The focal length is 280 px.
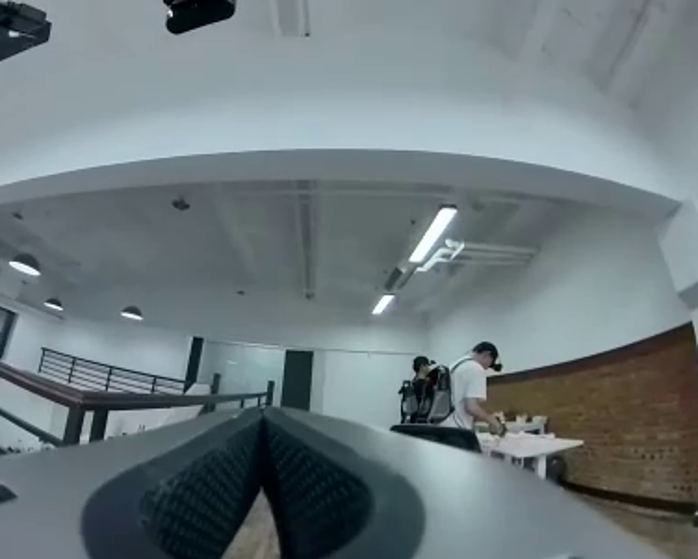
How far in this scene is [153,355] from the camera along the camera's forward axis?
4.471 metres

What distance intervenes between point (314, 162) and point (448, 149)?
23.66 inches

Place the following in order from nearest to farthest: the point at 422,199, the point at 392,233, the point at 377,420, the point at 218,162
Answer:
the point at 218,162 → the point at 422,199 → the point at 392,233 → the point at 377,420

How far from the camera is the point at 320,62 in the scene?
4.737 ft

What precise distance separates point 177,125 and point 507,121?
1.762 metres

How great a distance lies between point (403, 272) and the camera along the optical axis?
394.1 cm

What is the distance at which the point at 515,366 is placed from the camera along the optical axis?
144.79 inches

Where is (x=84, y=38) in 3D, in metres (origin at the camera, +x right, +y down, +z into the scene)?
(-1.940, -1.983, 1.079)

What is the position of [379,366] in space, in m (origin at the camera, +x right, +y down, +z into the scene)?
(0.642, 1.716, 5.592)

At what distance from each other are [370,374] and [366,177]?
4821mm

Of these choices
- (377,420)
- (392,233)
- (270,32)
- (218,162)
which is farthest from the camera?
(377,420)

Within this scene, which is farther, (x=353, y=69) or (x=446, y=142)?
(x=353, y=69)

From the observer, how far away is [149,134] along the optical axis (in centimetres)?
111.1

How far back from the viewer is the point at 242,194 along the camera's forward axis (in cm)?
300.4

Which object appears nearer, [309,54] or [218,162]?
[218,162]

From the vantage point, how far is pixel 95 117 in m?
1.158

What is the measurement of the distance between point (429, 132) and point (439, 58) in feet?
2.736

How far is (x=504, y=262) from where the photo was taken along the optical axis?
3.545 metres

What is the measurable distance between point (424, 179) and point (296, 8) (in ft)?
4.716

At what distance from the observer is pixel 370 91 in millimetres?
1342

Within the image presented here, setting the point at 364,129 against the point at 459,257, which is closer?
the point at 364,129

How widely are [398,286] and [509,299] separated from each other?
5.265 ft

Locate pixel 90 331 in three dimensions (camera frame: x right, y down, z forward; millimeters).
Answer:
(-5364, 1246, 4216)
